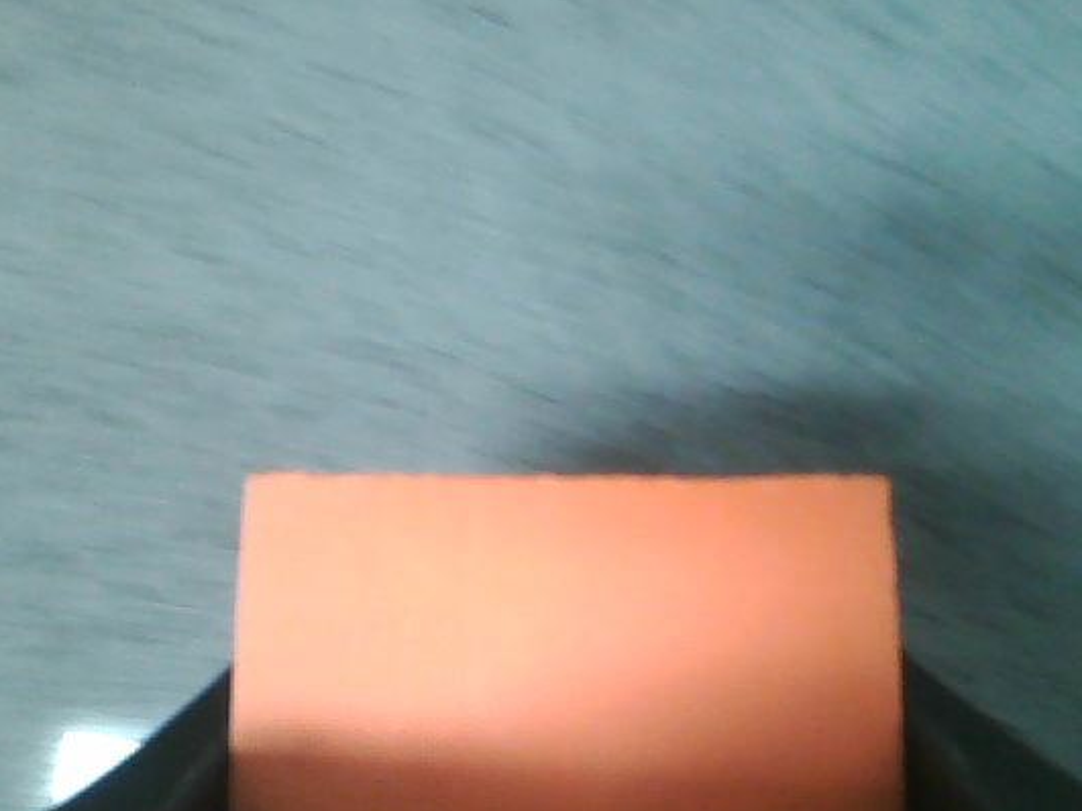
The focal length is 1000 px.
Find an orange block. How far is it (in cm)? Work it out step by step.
Location: (536, 704)
Edges: (233, 701), (899, 701)
Apparent size = 899 - 233 = 666 px
Physical size: about 5.6 cm
Distance = focal length * physical size / apparent size = 1000 * 5.6 / 666 = 8.4 cm
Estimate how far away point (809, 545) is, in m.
0.087
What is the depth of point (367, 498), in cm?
8.9
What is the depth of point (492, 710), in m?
0.083
